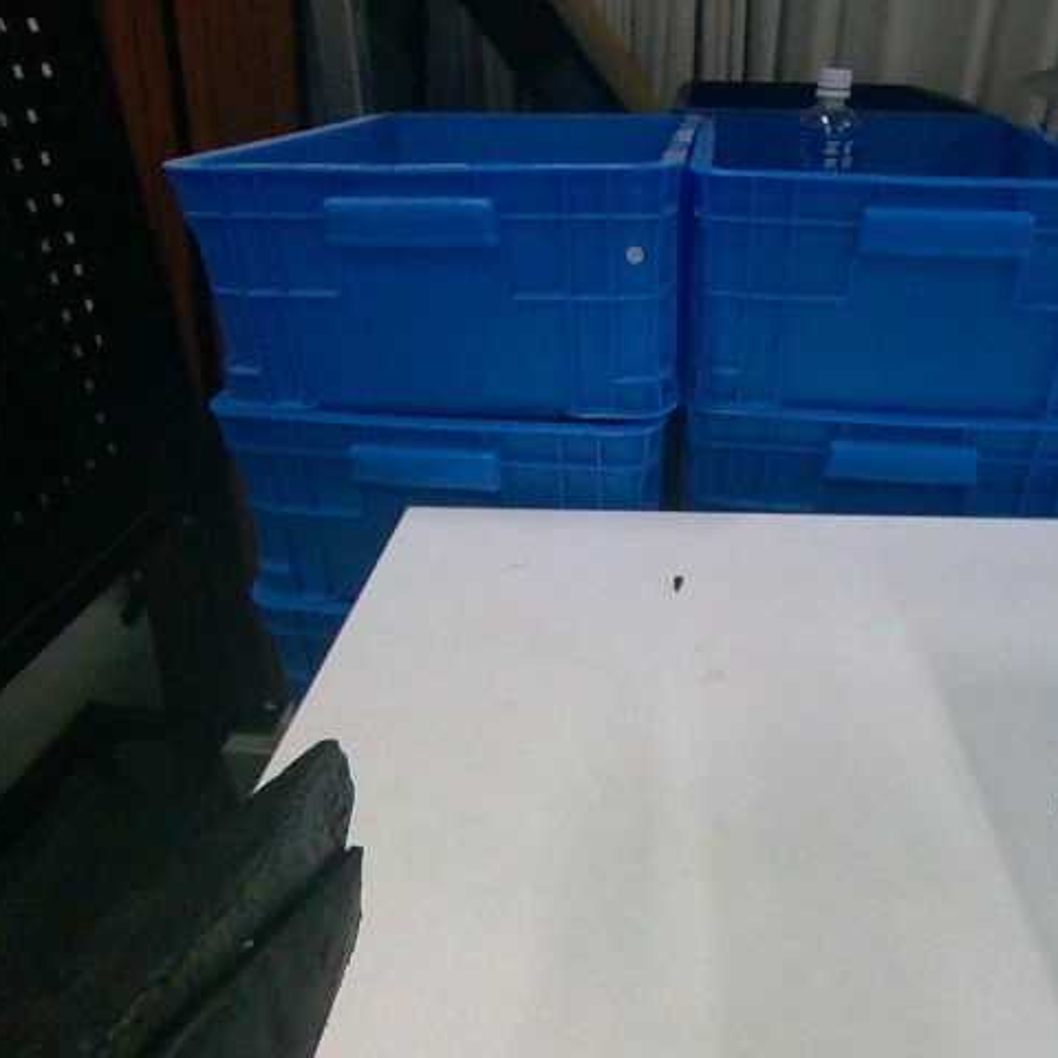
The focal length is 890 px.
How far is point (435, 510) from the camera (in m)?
0.60
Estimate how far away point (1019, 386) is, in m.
0.60
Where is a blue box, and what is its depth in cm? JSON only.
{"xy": [406, 263], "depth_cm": 54.1}
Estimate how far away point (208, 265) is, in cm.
56.5
